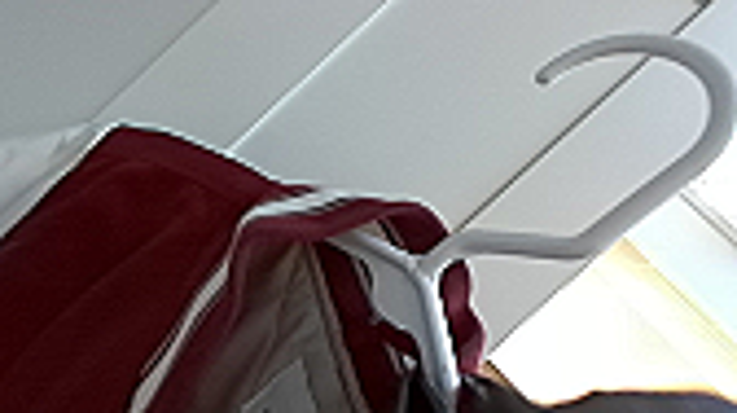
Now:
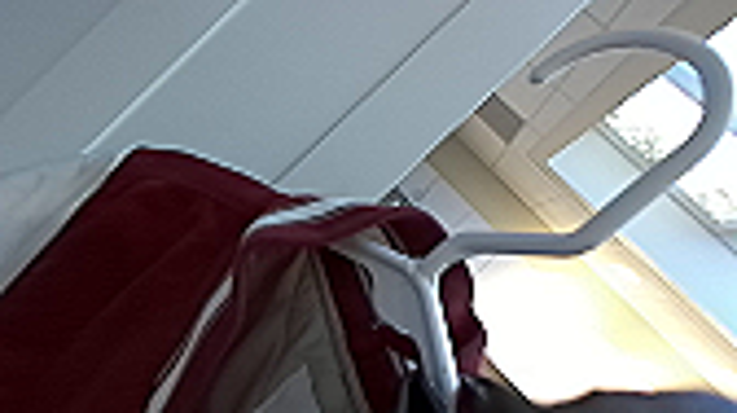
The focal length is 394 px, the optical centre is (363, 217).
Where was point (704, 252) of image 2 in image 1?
[732, 268]
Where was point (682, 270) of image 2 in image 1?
[708, 287]
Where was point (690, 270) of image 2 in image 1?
[718, 287]
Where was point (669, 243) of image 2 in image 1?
[694, 258]
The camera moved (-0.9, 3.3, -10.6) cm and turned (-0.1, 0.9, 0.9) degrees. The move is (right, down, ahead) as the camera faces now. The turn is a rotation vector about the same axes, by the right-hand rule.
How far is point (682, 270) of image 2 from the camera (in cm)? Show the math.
Same point in image 1: (708, 287)
Lens distortion: small
With the camera's turn undone = (708, 287) rotated by (0.1, -0.9, -0.9) degrees = (698, 280)
Disparity in x = 698 - 682 = 16 px
Pixels from centre = 698 - 363 = 335 px
Depth = (focal length * move right - pixels from centre * move ahead) / disparity = (394 * (-0.9) - 335 * (-10.6)) / 16 = (-354.6 - (-3551)) / 16 = 3196.4 / 16 = 199.8 cm
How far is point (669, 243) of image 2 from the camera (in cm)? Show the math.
Same point in image 1: (694, 258)
Lens distortion: small
With the camera's turn undone = (694, 258) rotated by (0.1, -0.9, -0.9) degrees = (684, 252)
Disparity in x = 684 - 669 = 15 px
Pixels from centre = 684 - 363 = 321 px
Depth = (focal length * move right - pixels from centre * move ahead) / disparity = (394 * (-0.9) - 321 * (-10.6)) / 15 = (-354.6 - (-3402.6)) / 15 = 3048 / 15 = 203.2 cm
